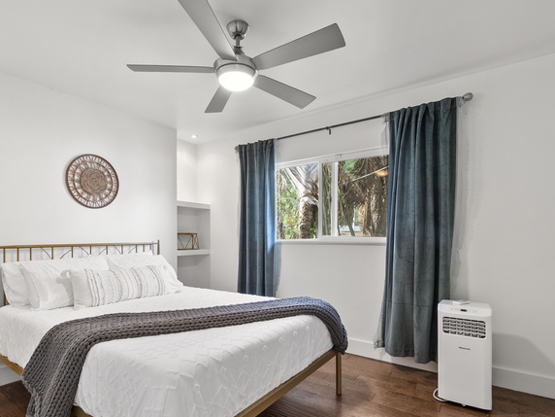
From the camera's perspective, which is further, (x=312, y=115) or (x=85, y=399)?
(x=312, y=115)

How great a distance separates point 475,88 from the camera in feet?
10.7

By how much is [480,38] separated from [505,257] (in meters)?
1.69

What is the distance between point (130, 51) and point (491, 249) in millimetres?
3306

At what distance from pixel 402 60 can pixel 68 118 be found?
119 inches

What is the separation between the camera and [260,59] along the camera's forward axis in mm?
2172

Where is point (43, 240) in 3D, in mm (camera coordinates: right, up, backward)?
(-2168, -297, -2955)

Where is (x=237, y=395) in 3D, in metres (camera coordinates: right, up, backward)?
(-0.21, -0.93, -1.64)

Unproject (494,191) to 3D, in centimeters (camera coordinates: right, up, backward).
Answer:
(178, 12, -314)

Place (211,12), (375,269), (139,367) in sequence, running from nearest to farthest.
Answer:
(139,367) → (211,12) → (375,269)

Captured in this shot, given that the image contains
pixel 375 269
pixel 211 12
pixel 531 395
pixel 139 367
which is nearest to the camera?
pixel 139 367

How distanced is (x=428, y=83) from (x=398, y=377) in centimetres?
266

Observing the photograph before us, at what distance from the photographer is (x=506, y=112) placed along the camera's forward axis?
3138 millimetres

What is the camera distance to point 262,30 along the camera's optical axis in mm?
2426

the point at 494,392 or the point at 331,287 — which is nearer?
the point at 494,392

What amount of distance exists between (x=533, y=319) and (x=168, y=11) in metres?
3.50

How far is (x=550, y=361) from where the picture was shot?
9.37ft

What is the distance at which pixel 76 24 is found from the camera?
2262 mm

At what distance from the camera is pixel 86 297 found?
251cm

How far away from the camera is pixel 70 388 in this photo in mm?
1595

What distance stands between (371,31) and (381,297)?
2.35m

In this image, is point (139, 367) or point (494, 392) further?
point (494, 392)

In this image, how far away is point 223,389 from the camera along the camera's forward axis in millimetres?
1559
